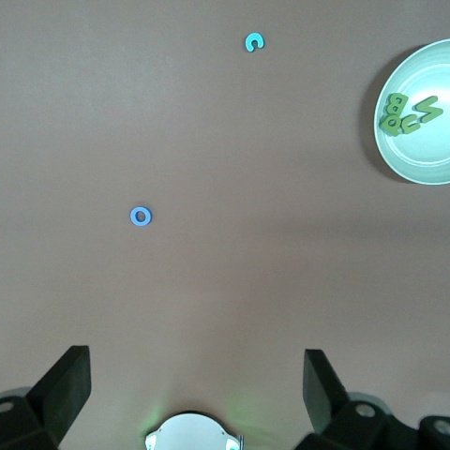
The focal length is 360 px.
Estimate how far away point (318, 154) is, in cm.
55.7
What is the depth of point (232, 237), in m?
0.601
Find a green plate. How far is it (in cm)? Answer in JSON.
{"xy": [447, 140], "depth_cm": 53.8}
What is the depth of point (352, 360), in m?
0.666
